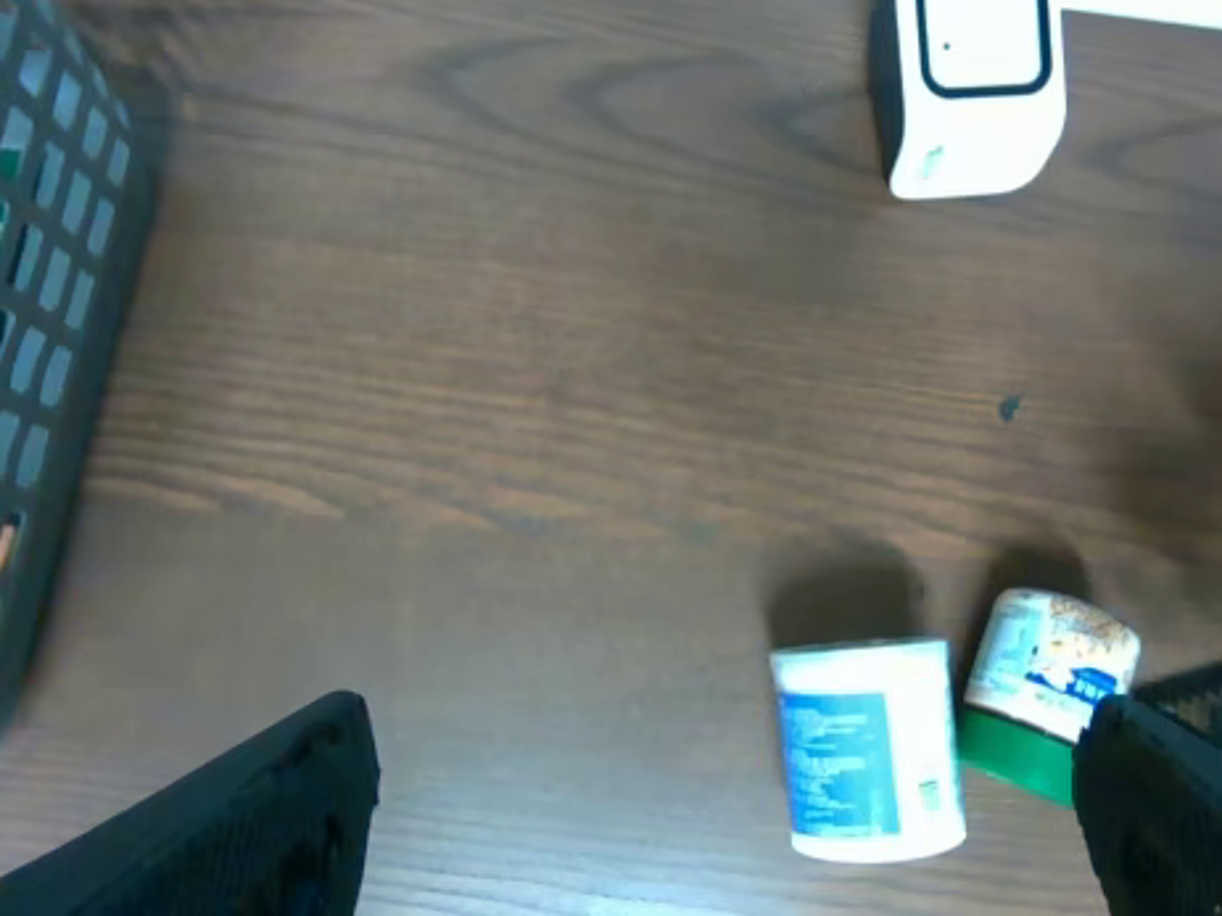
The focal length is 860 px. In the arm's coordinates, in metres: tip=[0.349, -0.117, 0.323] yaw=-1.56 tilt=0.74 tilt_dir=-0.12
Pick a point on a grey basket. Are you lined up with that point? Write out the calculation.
Grey basket: pixel (11, 191)
Spot straight below the gripper: (627, 692)
Gap right in the image ≈ -0.255 m
Gap up in the image ≈ 0.190 m
Image right, in the arm's axes = (cos(yaw), sin(yaw)) = (cos(-1.56), sin(-1.56)) = (0.011, -1.000)
Image up, in the arm's axes = (-sin(yaw), cos(yaw)) = (1.000, 0.011)
Move = gap right · image right + gap up · image up = -0.255 · (0.011, -1.000) + 0.190 · (1.000, 0.011) = (0.187, 0.257) m
Target = tip + move = (0.349, -0.117) + (0.187, 0.257) = (0.536, 0.140) m
Length of the move = √(0.187² + 0.257²) = 0.318 m
Lined up (within 0.02 m)? 0.318 ≥ 0.02, so no
